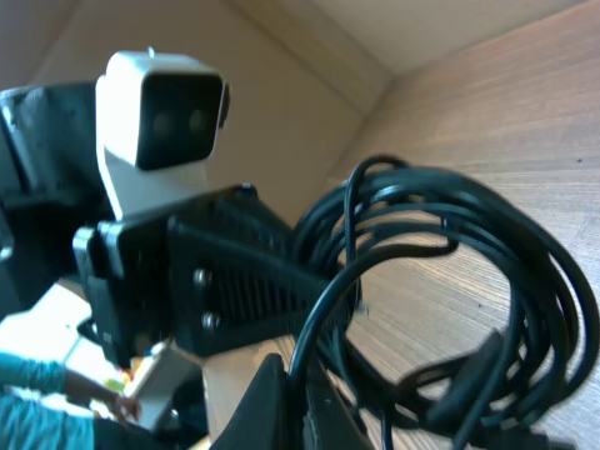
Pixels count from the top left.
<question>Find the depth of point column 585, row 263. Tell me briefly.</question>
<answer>Looks like 30.6 cm.</answer>
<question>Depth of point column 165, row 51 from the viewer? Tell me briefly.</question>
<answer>Around 80.5 cm.</answer>
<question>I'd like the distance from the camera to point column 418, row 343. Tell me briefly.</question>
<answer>The camera is 40.3 cm from point column 418, row 343.</answer>
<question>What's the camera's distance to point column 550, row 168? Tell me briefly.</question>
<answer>38.6 cm.</answer>
